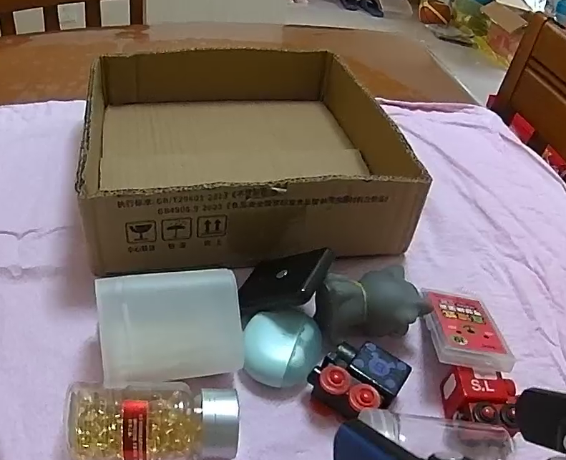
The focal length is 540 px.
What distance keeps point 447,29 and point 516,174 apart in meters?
3.123

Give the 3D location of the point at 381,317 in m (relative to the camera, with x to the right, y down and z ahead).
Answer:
(0.064, 0.054, 0.335)

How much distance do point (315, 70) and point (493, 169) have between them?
21.8cm

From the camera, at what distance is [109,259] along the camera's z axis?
35.3cm

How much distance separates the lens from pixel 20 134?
0.490 meters

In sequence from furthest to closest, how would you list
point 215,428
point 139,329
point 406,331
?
point 406,331, point 139,329, point 215,428

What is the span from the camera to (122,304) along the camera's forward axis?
0.929ft

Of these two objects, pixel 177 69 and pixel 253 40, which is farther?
pixel 253 40

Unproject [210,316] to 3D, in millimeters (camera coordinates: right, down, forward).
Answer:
(-41, 49, 298)

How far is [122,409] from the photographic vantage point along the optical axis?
0.809 ft

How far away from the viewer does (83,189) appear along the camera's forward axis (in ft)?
1.048

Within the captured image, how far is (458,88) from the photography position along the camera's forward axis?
71.1 centimetres

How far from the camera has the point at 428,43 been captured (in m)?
3.035

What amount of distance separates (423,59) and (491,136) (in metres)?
0.225

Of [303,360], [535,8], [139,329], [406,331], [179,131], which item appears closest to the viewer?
[139,329]

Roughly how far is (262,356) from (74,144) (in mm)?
299

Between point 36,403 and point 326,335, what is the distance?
0.186m

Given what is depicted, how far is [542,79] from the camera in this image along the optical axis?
69.8 cm

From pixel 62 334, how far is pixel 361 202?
0.223 m

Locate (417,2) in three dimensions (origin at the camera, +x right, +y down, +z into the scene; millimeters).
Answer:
(1054, -1667, 3613)

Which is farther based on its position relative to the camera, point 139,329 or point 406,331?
point 406,331

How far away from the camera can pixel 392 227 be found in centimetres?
39.7

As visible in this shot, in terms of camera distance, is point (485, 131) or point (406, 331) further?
point (485, 131)
